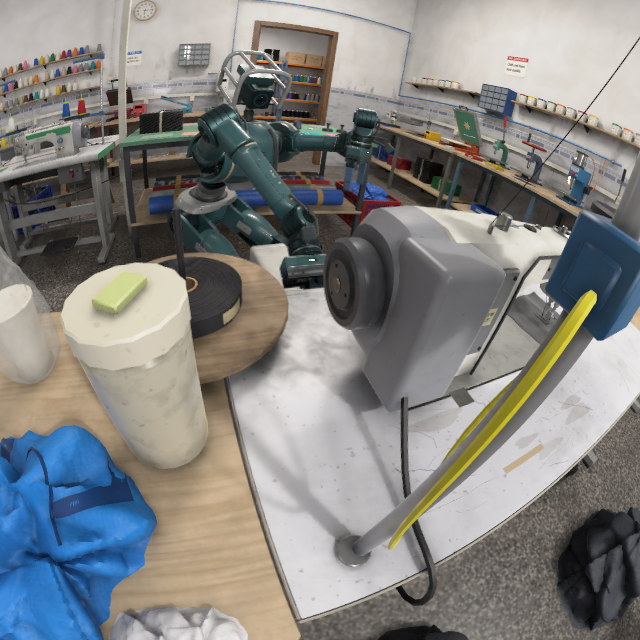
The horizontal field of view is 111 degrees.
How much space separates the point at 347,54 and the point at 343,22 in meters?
0.52

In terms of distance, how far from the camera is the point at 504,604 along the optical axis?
67.5cm

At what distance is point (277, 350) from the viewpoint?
436 millimetres

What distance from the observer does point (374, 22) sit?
339.4 cm

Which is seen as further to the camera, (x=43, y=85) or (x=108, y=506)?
(x=43, y=85)

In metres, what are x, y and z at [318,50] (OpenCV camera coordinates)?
(-0.033, -5.950, 5.570)

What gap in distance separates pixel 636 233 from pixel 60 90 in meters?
5.20

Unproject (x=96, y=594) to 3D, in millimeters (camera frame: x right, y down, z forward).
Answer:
(-193, 237, 165)

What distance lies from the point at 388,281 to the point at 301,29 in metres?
4.89

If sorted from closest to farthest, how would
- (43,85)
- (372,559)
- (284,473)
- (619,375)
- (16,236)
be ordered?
(372,559)
(284,473)
(619,375)
(16,236)
(43,85)

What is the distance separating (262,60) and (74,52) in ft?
12.57

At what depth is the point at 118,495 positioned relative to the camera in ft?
0.74

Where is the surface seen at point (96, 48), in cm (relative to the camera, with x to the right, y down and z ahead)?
(-282.1, -342.7, 244.2)

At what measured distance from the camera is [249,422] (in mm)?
343

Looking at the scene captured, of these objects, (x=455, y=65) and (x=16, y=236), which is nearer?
(x=16, y=236)

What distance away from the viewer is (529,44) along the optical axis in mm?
2083

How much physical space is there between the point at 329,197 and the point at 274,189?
181.4cm

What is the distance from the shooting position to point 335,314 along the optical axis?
0.35m

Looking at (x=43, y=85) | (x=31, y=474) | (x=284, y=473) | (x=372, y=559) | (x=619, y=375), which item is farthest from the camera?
(x=43, y=85)

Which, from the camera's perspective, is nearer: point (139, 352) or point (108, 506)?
point (139, 352)

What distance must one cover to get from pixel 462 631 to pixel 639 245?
118.0cm

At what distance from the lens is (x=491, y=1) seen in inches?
86.56

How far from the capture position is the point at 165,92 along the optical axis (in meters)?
3.24
